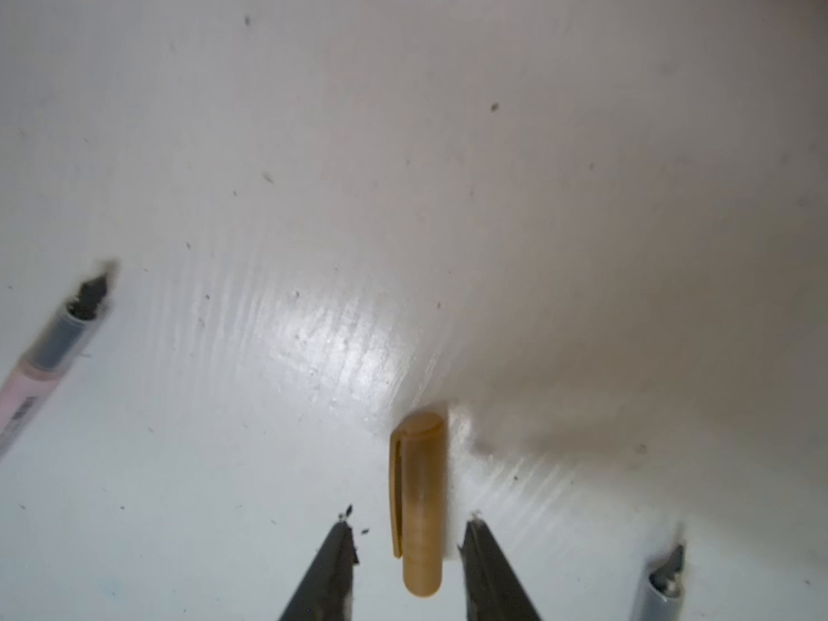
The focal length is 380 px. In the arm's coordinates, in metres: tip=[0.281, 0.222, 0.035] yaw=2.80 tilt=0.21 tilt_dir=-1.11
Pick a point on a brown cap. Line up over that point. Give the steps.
Brown cap: pixel (419, 468)
Going straight down, the gripper lands at: (413, 492)
Error right in the image ≈ 0.001 m
Error up in the image ≈ 0.008 m
Image right, in the arm's axes = (cos(yaw), sin(yaw)) = (cos(2.80), sin(2.80)) = (-0.942, 0.335)
Image up, in the arm's axes = (-sin(yaw), cos(yaw)) = (-0.335, -0.942)
Move = error right × image right + error up × image up = 0.001 × (-0.942, 0.335) + 0.008 × (-0.335, -0.942) = (-0.004, -0.007) m
Goal = tip + move = (0.281, 0.222) + (-0.004, -0.007) = (0.277, 0.215) m
Distance to move = √((-0.004)² + (-0.007)²) = 0.008 m
Lined up before moving (within 0.02 m)? 0.008 < 0.02, so yes
